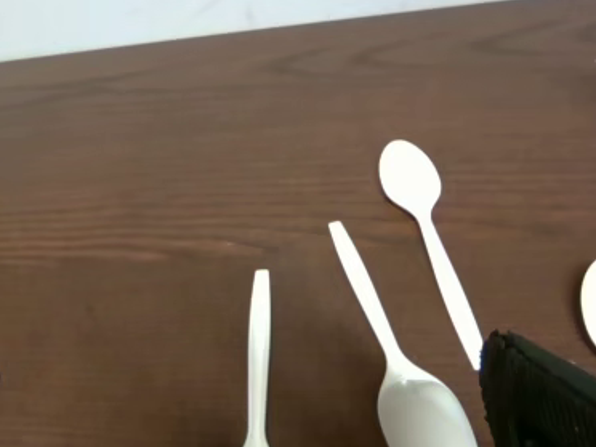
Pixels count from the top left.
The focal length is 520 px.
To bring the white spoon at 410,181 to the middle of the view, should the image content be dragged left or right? left
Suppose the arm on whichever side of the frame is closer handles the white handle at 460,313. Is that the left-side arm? no
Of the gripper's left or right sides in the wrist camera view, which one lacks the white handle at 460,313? left
